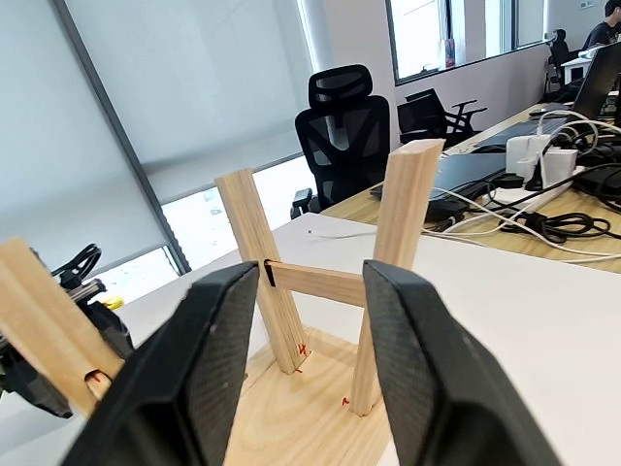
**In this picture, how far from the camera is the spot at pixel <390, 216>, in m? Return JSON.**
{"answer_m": 0.176}

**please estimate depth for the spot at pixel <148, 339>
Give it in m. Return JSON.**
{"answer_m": 0.063}

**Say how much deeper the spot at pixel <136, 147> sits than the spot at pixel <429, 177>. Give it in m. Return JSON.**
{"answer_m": 1.246}

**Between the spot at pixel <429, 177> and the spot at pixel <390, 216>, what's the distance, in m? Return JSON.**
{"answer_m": 0.030}

